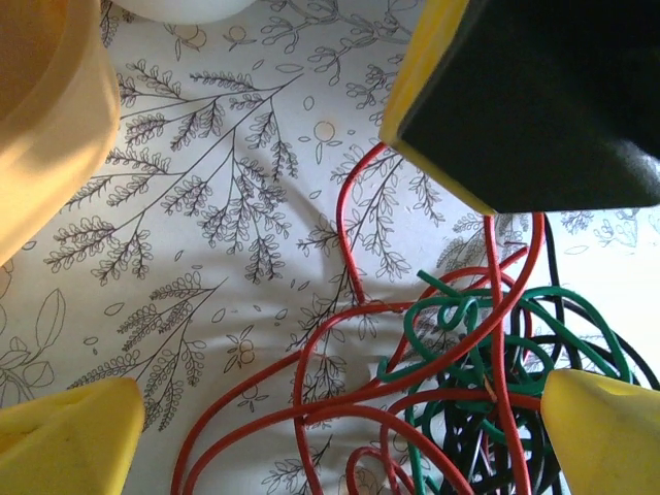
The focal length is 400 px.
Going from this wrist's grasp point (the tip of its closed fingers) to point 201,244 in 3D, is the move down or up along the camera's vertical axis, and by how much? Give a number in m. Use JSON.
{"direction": "up", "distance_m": 0.036}

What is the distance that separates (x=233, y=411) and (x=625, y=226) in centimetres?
20.1

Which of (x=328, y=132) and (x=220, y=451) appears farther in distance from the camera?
(x=328, y=132)

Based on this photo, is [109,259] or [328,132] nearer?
[109,259]

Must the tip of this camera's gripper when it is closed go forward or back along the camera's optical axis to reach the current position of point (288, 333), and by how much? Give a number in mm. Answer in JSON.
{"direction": "forward", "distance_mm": 62}

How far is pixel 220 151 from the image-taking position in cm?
16.0

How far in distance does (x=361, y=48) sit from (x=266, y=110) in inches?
2.09

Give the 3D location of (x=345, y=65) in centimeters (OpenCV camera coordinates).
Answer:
(0.5, -8.0, 17.6)

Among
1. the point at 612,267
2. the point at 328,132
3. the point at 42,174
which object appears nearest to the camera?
the point at 42,174

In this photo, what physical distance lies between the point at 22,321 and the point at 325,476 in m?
0.123

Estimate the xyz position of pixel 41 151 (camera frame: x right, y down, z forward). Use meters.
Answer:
(-0.074, -0.025, 0.100)

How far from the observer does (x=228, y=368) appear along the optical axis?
0.492 ft

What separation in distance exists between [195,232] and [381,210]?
0.248ft

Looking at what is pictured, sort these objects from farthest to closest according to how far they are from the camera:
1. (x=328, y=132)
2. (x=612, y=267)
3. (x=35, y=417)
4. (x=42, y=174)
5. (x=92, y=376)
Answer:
(x=612, y=267)
(x=328, y=132)
(x=92, y=376)
(x=42, y=174)
(x=35, y=417)

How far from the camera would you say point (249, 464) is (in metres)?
0.147

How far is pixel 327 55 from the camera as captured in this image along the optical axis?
0.175m

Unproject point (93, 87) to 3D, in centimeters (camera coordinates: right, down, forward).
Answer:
(-6.6, -4.4, 11.0)

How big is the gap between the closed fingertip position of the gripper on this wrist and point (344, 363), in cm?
6.6

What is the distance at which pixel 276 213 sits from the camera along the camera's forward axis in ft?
0.529

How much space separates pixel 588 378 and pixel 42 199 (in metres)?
0.153

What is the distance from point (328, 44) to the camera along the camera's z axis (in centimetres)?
17.6

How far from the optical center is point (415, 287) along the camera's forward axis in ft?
0.556

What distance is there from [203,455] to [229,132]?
12.2 cm

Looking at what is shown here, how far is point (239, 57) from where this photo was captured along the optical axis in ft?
0.546

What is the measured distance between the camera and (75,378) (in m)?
0.139

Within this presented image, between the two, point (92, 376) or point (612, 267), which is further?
point (612, 267)

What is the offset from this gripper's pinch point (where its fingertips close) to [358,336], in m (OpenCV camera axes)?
(0.008, 0.001, 0.068)
